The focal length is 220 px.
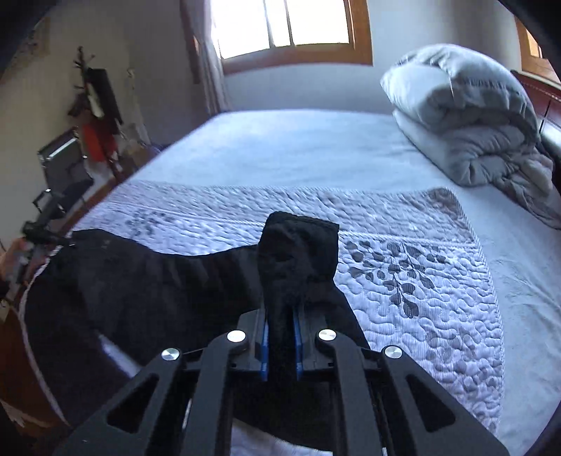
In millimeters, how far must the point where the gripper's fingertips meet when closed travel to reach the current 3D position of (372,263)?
253

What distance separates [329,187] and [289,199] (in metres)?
0.111

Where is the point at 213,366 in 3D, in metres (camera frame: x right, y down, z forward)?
(-0.022, 0.042, 0.060)

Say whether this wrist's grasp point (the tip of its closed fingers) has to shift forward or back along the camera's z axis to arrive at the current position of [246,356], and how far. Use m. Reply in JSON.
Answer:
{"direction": "back", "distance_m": 0.059}

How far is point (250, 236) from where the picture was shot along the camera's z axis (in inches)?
16.82

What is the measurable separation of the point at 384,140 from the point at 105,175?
2.537 metres

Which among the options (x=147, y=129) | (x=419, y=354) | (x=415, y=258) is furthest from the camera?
(x=147, y=129)

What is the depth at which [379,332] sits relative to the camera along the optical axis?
0.799 ft

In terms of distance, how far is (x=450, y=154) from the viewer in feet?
1.499

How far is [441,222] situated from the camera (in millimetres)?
364

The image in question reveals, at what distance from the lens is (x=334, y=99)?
1452 mm

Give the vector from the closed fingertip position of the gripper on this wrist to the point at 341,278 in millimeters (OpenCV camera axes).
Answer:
(94, 25, 193)

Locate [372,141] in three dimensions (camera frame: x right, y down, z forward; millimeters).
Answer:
(360, -378, 723)

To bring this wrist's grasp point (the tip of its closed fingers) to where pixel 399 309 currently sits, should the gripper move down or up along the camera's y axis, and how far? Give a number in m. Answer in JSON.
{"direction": "down", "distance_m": 0.063}

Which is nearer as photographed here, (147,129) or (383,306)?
(383,306)

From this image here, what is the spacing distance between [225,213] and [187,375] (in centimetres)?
46.9

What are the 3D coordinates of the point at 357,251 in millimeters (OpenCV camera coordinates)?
(134, 21, 359)

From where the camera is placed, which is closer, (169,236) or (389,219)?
(389,219)

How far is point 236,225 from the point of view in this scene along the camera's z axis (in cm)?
46.4

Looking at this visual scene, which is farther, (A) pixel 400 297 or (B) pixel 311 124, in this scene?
(B) pixel 311 124

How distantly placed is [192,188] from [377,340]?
0.644 meters

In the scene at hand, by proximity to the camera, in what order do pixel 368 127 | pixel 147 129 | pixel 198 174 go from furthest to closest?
pixel 147 129 → pixel 368 127 → pixel 198 174

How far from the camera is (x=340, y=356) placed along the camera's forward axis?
65mm

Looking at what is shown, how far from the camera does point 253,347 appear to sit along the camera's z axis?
0.247 ft

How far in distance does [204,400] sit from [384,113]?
1915mm

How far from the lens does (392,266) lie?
320mm

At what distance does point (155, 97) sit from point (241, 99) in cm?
112.2
